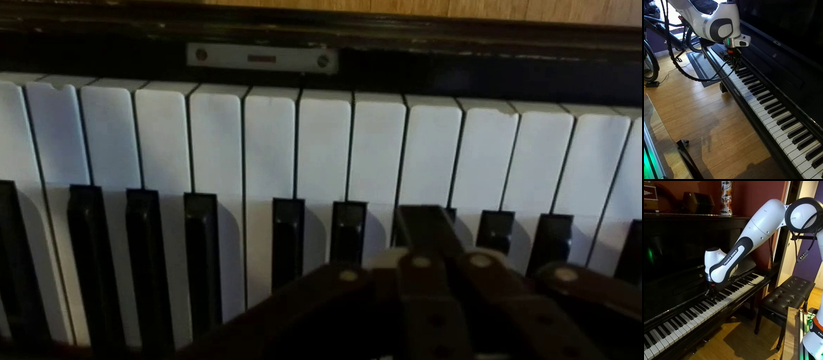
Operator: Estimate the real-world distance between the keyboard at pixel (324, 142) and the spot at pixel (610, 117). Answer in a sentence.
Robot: I get 12.1 centimetres.
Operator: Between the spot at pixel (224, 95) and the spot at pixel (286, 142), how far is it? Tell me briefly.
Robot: Straight line: 3.3 centimetres.
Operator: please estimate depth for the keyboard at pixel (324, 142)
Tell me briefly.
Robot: Close to 22.7 centimetres.
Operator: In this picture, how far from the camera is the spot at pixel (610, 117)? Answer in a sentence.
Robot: That's 21.7 centimetres.
